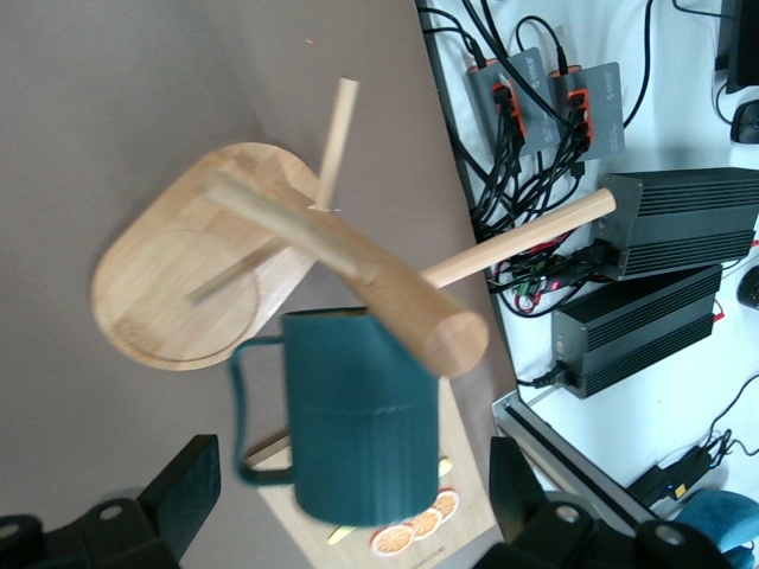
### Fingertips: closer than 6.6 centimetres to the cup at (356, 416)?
Yes

